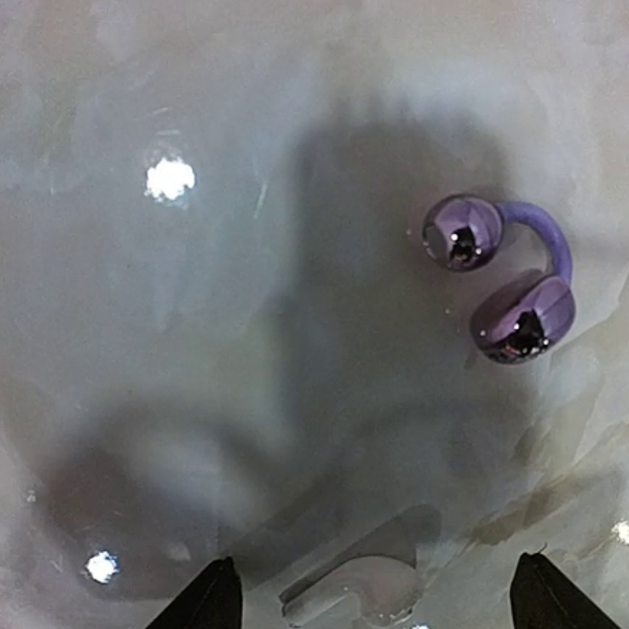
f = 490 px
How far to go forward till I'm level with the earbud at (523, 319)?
approx. 0.006 meters
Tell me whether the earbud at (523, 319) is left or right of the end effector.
right
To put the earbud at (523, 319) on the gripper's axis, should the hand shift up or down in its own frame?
up
